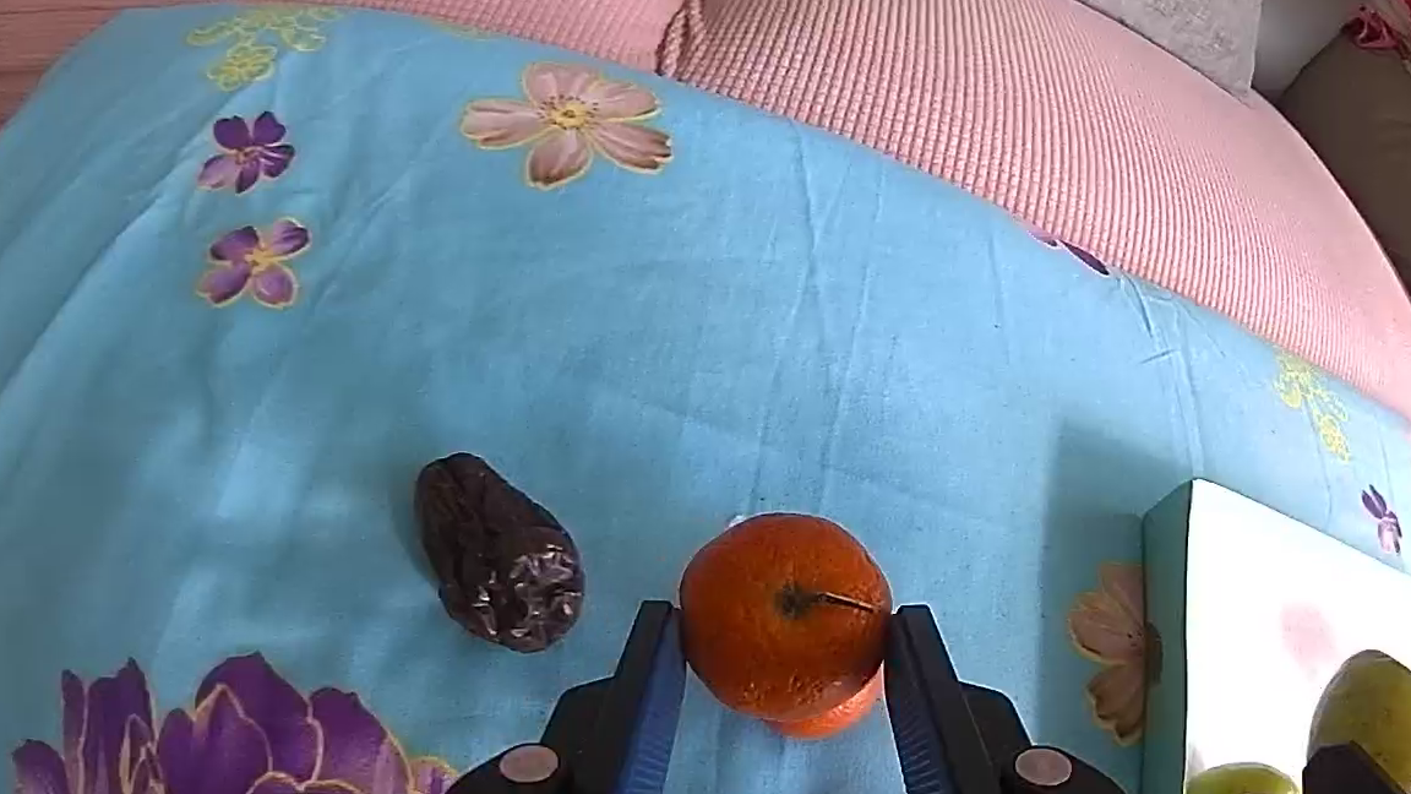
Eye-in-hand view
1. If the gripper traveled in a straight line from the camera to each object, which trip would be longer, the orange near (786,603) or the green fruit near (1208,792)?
the green fruit
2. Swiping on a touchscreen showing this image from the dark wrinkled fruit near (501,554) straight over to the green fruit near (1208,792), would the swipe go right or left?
right
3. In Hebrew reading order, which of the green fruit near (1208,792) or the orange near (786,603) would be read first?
the green fruit
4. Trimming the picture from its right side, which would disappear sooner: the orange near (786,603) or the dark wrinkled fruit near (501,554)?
the orange
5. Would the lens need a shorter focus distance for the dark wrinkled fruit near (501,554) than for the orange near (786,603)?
no
